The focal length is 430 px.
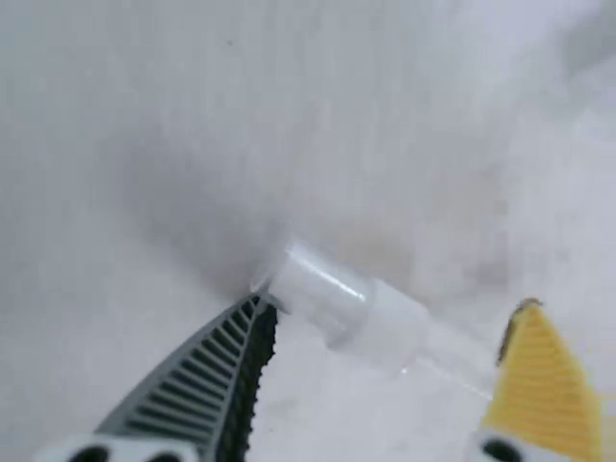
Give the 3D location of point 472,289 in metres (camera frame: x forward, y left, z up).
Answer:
(0.128, -0.048, -0.017)

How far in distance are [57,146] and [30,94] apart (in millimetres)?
13

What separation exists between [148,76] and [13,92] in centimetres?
3.3

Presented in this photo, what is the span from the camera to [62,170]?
0.11m

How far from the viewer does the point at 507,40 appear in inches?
4.18

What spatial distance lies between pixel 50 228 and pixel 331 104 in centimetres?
8.1

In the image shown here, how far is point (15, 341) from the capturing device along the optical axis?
12.6 cm

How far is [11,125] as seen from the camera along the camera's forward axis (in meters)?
0.11

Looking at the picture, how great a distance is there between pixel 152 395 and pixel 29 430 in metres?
0.08

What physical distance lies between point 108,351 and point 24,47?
0.08 meters

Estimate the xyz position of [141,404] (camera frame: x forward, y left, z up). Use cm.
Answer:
(8.5, 3.3, -3.3)

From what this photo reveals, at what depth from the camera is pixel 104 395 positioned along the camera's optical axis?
13.4 cm

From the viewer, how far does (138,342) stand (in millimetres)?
128

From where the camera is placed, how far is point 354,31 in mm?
104

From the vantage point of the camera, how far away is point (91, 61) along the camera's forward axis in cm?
10.4

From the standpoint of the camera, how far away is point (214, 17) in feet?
0.34

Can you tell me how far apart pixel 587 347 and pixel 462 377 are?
40 mm

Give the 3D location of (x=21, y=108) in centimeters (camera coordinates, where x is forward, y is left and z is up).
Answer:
(10.6, 7.0, 3.0)
